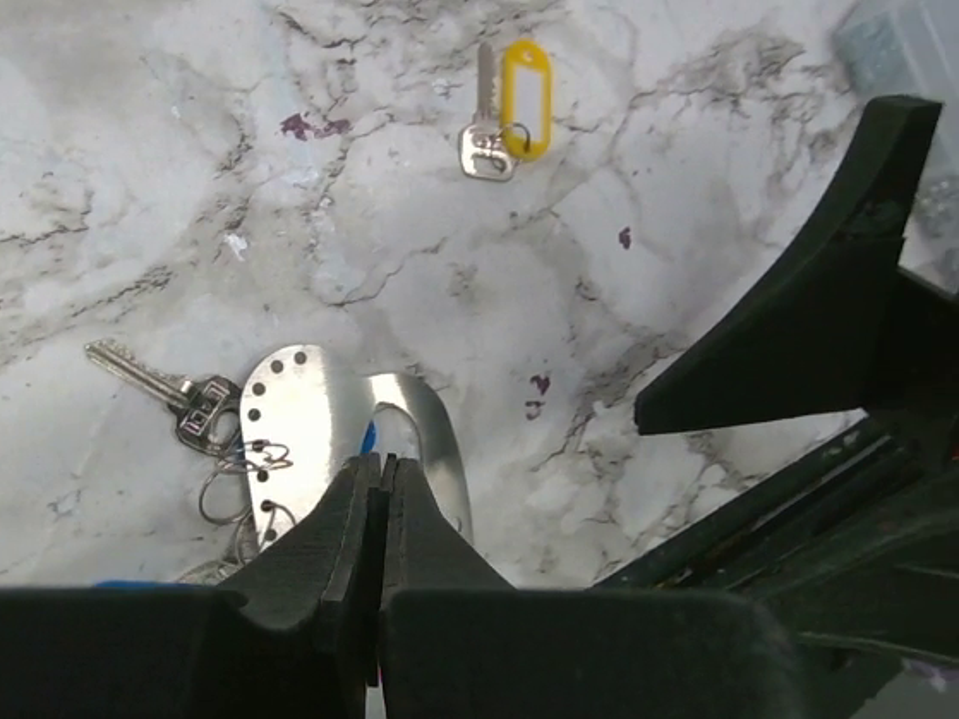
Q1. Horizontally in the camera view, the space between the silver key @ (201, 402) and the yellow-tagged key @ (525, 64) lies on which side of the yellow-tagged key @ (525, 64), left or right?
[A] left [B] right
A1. [A] left

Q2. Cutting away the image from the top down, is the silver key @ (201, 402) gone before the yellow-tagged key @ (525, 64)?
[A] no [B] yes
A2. [A] no

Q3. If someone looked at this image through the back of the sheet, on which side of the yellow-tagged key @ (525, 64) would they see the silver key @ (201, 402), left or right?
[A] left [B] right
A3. [B] right

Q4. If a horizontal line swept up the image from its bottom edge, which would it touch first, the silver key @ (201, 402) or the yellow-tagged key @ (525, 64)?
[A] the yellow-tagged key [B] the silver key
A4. [B] the silver key

